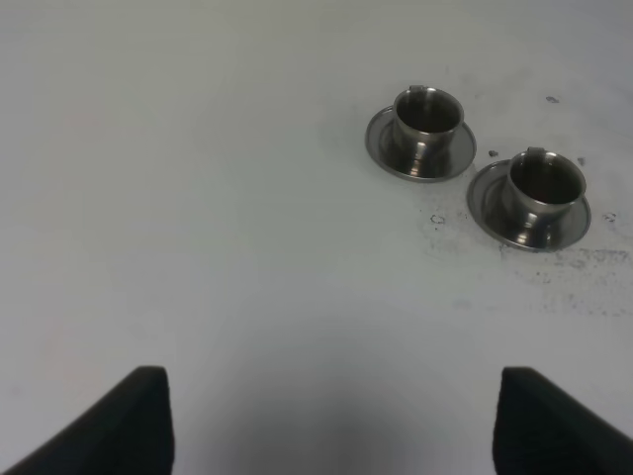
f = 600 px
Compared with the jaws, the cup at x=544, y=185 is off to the right.
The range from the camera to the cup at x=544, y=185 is 46.5cm.
